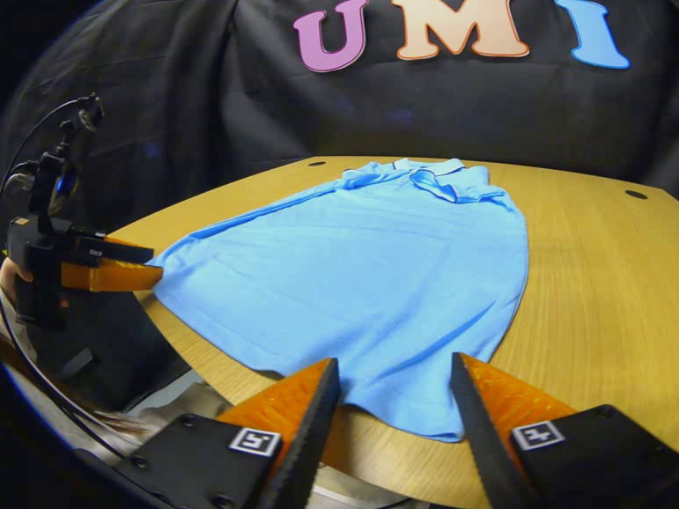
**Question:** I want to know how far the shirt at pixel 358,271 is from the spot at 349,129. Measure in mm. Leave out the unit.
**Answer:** 716

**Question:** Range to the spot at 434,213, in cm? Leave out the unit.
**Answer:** 36.1

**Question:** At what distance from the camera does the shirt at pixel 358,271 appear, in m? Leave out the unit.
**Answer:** 0.266

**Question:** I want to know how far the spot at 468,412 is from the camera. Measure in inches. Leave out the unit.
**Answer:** 3.8

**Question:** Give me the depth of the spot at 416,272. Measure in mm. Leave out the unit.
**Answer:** 251

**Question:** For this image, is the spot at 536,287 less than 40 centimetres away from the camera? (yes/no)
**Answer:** yes

